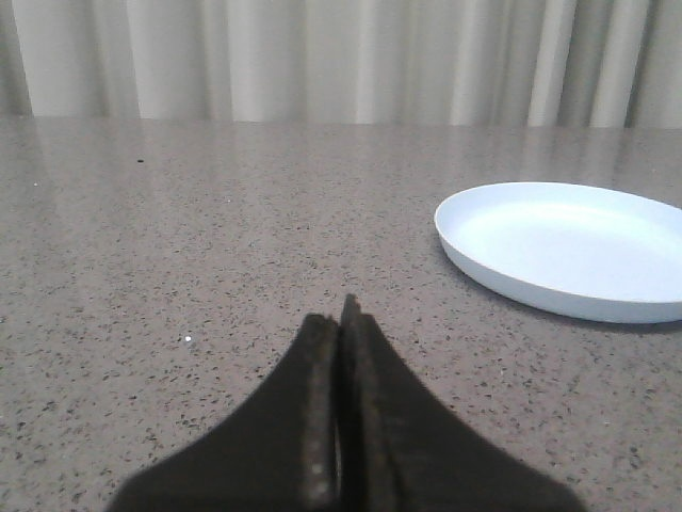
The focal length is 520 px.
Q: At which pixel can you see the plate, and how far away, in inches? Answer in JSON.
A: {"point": [571, 246], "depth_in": 14.4}
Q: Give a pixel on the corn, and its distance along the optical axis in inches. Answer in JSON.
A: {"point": null, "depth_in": null}
